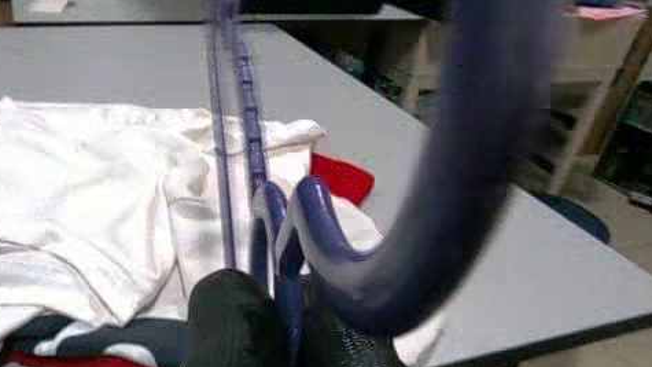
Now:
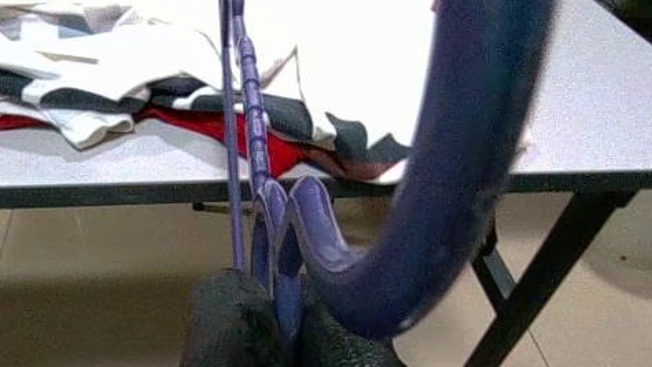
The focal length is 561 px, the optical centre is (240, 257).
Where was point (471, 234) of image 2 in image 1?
on the gripper
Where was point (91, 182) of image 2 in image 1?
out of view
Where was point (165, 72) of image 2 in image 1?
[21, 316]
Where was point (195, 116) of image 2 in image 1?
[64, 359]
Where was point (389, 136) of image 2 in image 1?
hidden
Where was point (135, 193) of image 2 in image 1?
out of view
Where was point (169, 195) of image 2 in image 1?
out of view
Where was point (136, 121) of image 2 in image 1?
out of view
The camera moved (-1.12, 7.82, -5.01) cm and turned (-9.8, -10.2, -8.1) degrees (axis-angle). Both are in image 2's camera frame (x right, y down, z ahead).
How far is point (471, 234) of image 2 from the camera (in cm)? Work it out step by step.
Same point in image 1: it moves with the camera, so can't triangulate
Estimated depth ≈ 5.0 cm
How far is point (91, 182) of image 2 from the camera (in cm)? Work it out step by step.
Same point in image 1: out of view, so can't triangulate
Estimated depth ≈ 31.2 cm
